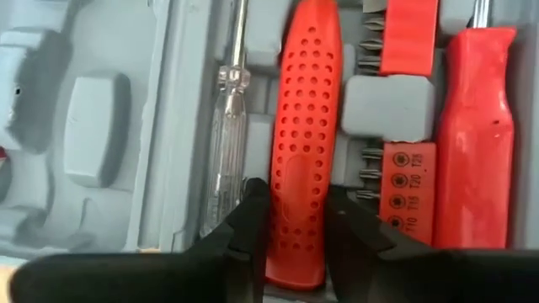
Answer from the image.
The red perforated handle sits 3 cm from the gripper's fingertips.
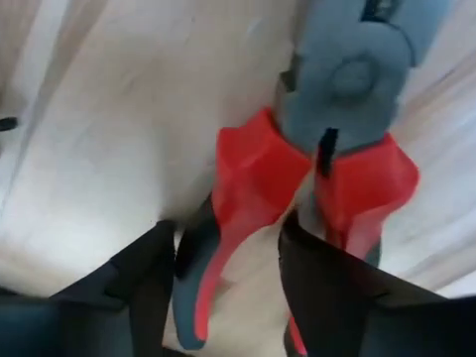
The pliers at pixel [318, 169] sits 4 cm from the gripper's fingertips.
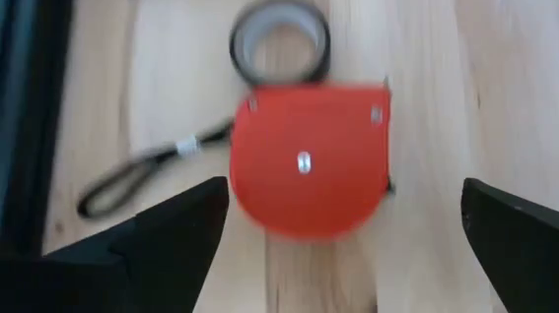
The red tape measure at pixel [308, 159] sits 2 cm from the gripper's fingertips.
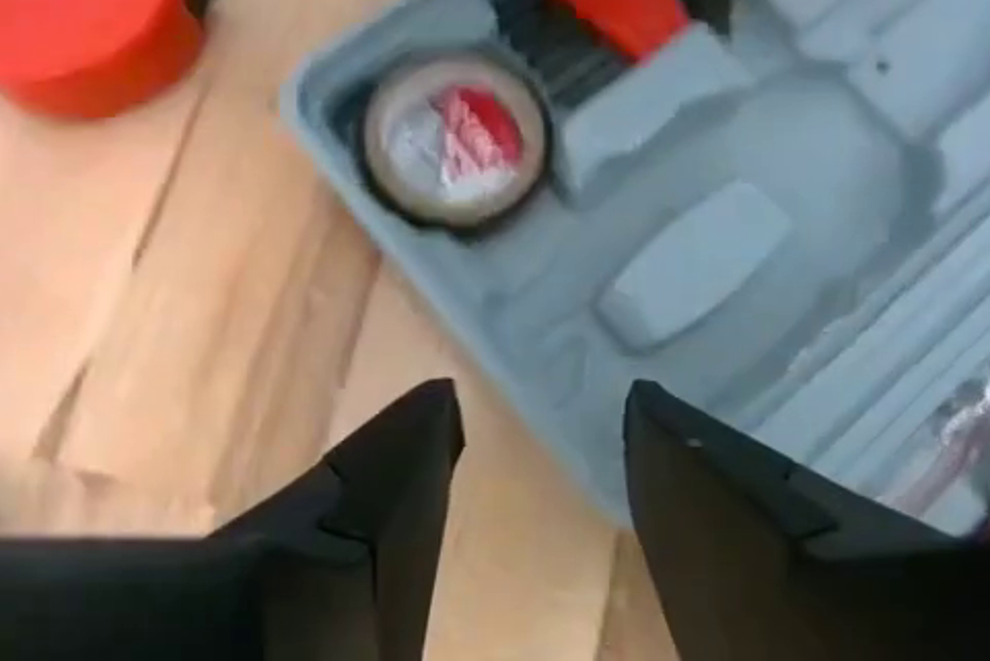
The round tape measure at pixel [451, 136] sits 7 cm from the gripper's fingertips.
